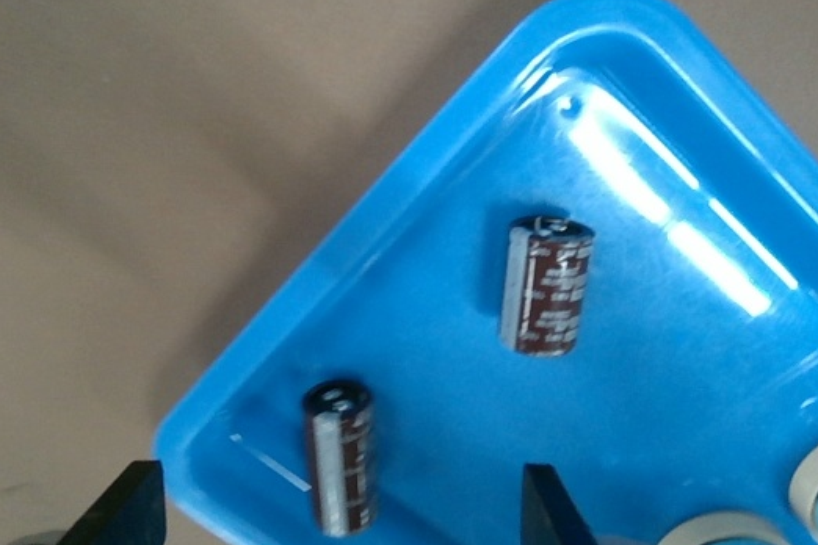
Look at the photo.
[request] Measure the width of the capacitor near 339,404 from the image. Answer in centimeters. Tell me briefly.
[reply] I'd put it at 3cm.
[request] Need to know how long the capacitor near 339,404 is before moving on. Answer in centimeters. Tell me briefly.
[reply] 7cm or so.
